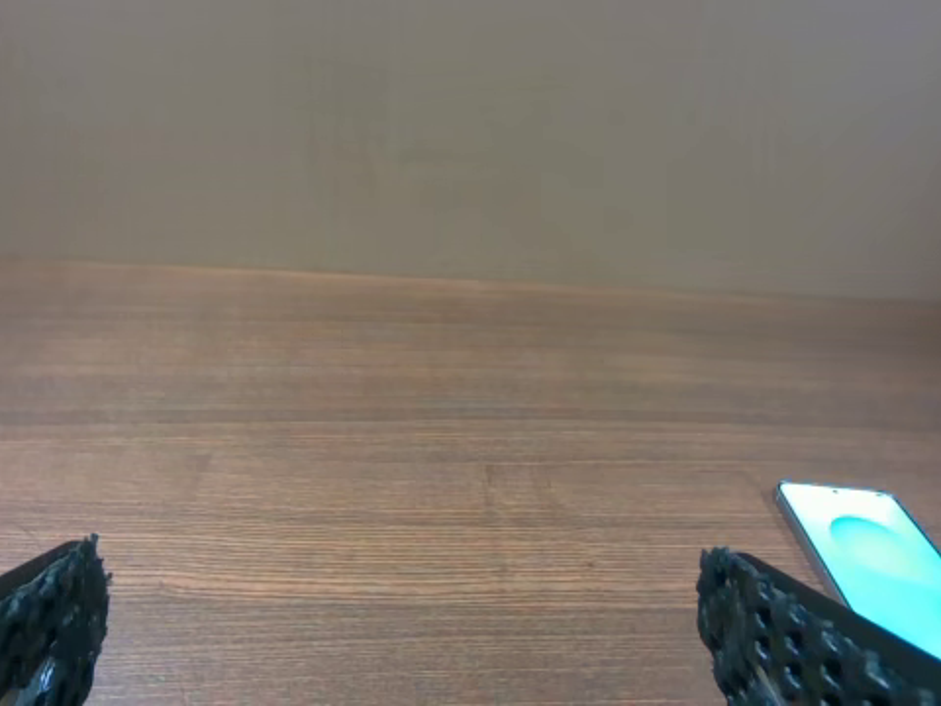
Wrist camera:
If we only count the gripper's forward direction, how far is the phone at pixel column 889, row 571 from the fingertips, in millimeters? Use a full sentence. The gripper's remaining advance to be level with the phone at pixel column 889, row 571 is 174 mm.
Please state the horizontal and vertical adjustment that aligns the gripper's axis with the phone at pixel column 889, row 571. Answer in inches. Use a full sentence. The in-plane displacement from the gripper axis to the phone at pixel column 889, row 571 amounts to 9.7 in to the right and 6.8 in down.
